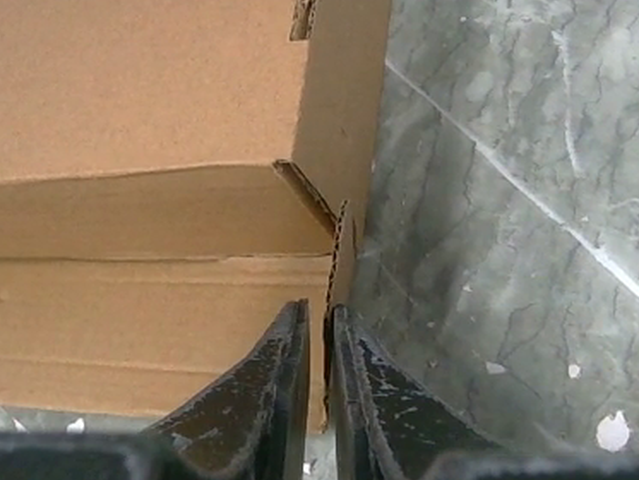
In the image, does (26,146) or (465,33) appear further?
(465,33)

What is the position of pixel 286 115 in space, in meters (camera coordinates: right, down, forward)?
(-0.007, -0.026, 0.138)

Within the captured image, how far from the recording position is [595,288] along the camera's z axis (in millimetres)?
157

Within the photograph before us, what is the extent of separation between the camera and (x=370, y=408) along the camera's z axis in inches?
3.46

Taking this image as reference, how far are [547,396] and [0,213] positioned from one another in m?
0.143

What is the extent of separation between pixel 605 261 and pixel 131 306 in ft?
0.401

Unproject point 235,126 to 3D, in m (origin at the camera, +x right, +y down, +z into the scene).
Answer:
(-0.018, -0.024, 0.141)

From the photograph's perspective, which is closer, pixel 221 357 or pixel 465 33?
pixel 221 357

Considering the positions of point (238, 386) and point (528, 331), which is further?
point (528, 331)

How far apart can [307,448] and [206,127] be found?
81mm

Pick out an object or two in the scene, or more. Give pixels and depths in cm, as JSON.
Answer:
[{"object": "carton", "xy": [89, 64], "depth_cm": 16.5}]

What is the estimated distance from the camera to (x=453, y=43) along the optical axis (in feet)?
0.652

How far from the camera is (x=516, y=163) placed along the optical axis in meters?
0.177

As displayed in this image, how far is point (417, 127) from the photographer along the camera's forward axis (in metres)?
0.191

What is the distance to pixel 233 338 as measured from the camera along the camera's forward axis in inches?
6.63

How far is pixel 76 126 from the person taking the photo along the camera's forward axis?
0.158 m

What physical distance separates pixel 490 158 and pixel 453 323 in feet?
0.153

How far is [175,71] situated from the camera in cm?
15.3
